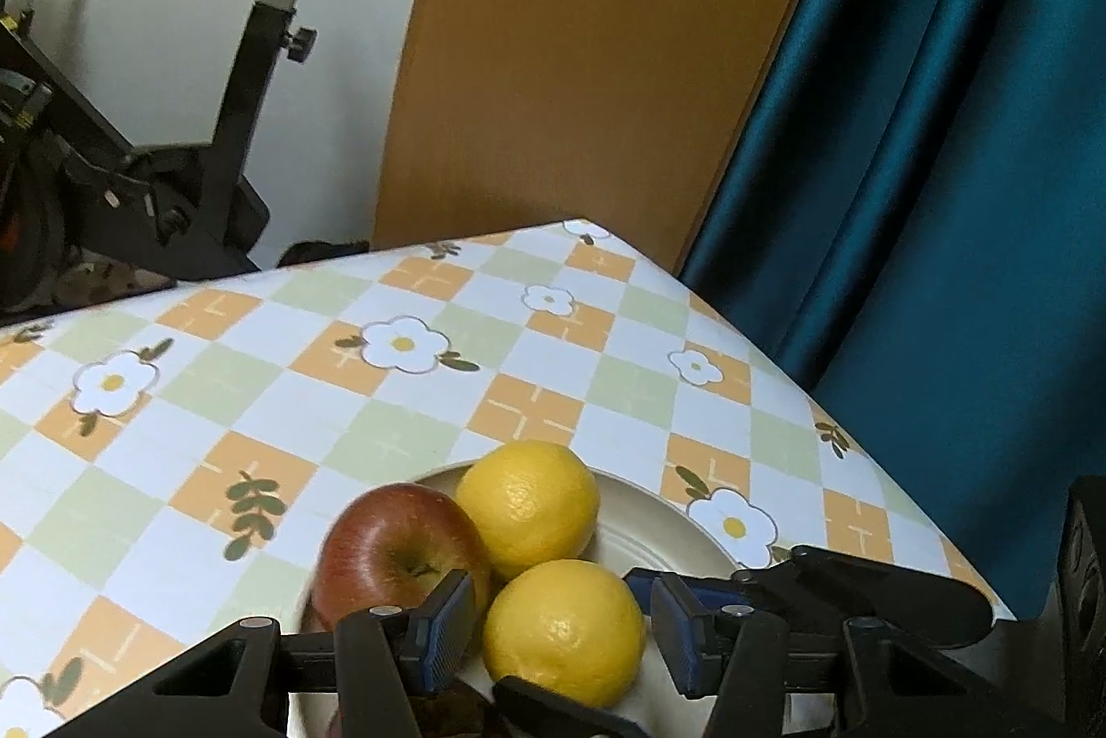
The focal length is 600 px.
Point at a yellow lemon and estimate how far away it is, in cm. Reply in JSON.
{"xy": [566, 625], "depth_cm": 18.5}
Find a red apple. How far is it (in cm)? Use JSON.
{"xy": [395, 543], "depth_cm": 18.6}
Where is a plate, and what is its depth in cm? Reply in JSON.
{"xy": [641, 529], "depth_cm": 28.2}
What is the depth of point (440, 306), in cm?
39.0
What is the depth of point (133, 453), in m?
0.241
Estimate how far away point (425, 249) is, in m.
0.458
